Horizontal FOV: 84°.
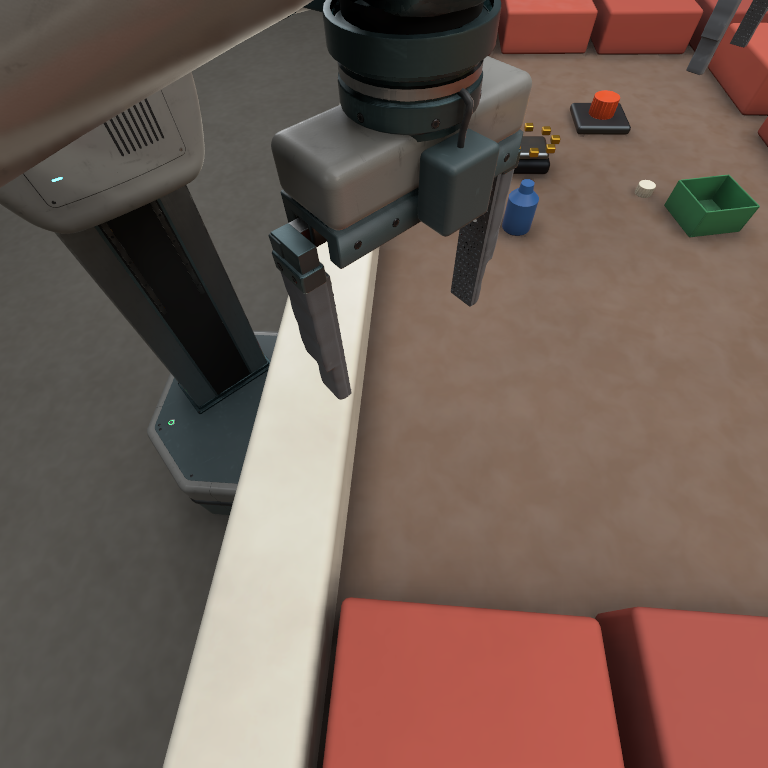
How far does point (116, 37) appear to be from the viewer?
0.108 metres

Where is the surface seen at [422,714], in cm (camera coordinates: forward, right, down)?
(35.2, 3.2, 27.5)

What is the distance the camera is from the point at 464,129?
17.9cm

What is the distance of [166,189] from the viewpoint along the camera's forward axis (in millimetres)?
596

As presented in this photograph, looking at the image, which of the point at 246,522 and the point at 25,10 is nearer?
the point at 25,10

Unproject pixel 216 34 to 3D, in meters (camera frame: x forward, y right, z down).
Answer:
(0.123, -0.049, -0.102)

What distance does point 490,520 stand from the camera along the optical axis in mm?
531

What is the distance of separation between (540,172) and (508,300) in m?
0.379

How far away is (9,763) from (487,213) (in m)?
1.604

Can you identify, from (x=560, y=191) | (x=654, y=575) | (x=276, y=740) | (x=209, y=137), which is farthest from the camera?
(x=209, y=137)

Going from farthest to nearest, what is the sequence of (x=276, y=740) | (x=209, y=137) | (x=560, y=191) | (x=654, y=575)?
1. (x=209, y=137)
2. (x=560, y=191)
3. (x=654, y=575)
4. (x=276, y=740)

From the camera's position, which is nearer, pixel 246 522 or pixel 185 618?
pixel 246 522

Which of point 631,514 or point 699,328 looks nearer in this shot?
point 631,514

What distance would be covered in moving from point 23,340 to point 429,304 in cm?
185.9

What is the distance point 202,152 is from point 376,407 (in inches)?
17.53

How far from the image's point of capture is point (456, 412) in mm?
614

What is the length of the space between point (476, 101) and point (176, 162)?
1.799 feet

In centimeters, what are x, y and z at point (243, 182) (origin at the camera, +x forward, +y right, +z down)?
(227.7, -75.8, -108.7)

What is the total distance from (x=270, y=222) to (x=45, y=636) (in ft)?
5.898

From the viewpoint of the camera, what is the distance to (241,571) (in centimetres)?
42.5

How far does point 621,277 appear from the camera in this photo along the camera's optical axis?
74.6 cm

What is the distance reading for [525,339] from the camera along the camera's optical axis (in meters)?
0.680

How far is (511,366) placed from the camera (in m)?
0.653
